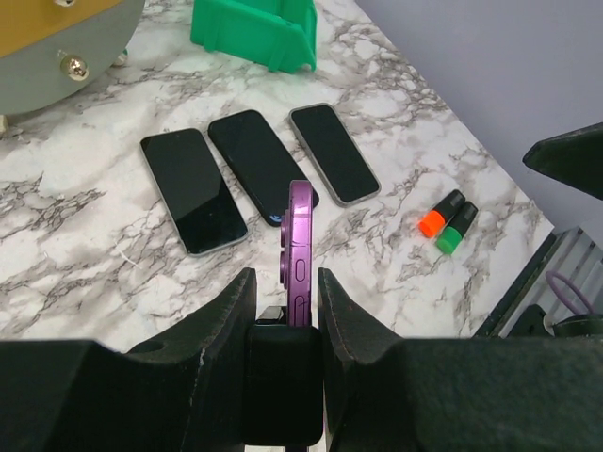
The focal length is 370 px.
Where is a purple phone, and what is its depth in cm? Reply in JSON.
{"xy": [296, 226], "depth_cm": 12.6}
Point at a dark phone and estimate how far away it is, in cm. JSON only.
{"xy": [349, 178], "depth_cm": 48.0}
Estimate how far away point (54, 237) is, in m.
0.335
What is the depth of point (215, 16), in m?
0.453
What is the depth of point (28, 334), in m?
0.300
